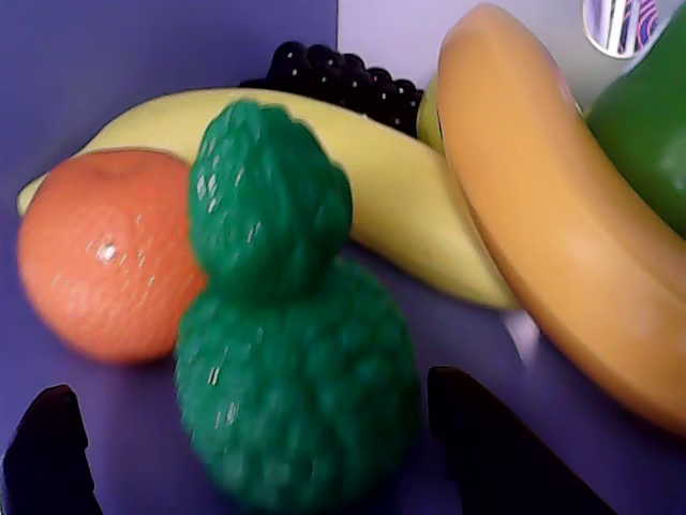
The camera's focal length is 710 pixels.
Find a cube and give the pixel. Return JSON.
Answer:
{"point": null}
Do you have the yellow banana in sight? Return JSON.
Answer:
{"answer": true}
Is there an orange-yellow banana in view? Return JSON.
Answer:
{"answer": true}
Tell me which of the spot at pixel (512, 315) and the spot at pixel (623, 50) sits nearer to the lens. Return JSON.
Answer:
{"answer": "spot at pixel (512, 315)"}
